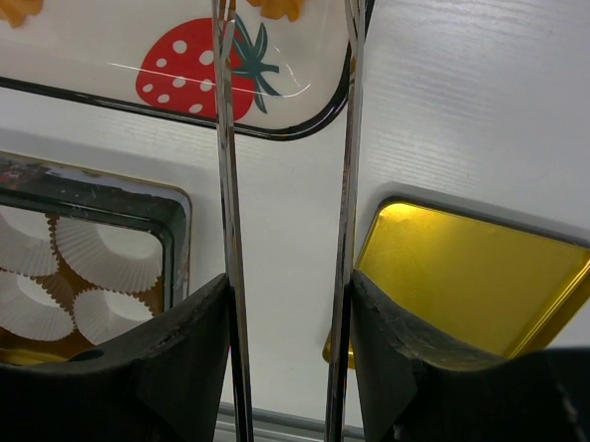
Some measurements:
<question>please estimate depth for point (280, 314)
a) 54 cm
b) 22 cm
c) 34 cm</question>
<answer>c) 34 cm</answer>
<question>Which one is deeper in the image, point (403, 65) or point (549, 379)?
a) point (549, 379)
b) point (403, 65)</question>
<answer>b) point (403, 65)</answer>
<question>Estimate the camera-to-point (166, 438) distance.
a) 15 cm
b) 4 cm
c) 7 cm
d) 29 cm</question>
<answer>c) 7 cm</answer>
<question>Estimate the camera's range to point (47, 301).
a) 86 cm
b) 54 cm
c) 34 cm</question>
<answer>c) 34 cm</answer>
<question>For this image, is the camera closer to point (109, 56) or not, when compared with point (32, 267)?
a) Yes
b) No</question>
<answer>a) Yes</answer>
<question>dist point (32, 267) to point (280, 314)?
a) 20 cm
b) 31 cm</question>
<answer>a) 20 cm</answer>
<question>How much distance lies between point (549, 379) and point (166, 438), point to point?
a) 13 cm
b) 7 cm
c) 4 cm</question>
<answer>b) 7 cm</answer>
